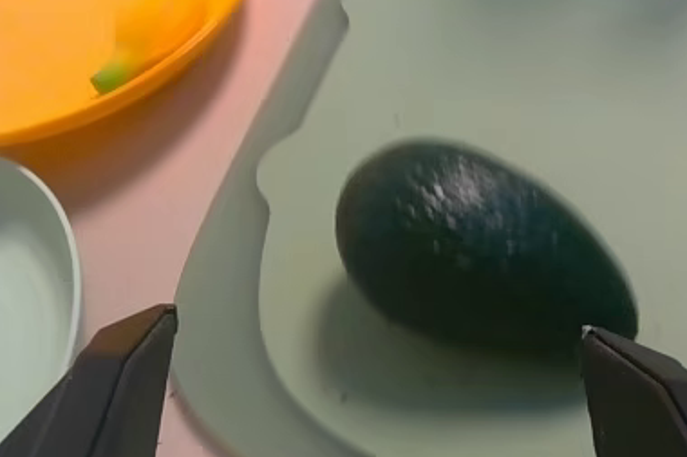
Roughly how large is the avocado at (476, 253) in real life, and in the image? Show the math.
True size ≈ 8.6 cm
Endpoints: (340, 196), (636, 321)
Apparent size = √((636 − 340)² + (321 − 196)²) = 321 px
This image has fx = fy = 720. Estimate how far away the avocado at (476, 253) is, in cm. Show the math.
Distance = focal length × true size ÷ apparent size = 720 × 8.6 ÷ 321 = 19.3 cm
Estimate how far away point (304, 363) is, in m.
0.23
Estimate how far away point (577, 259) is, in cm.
18.0
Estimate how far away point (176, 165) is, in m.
0.30
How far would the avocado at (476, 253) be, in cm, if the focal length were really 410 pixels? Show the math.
Distance = focal length × true size ÷ apparent size = 410 × 8.6 ÷ 321 = 11.0 cm
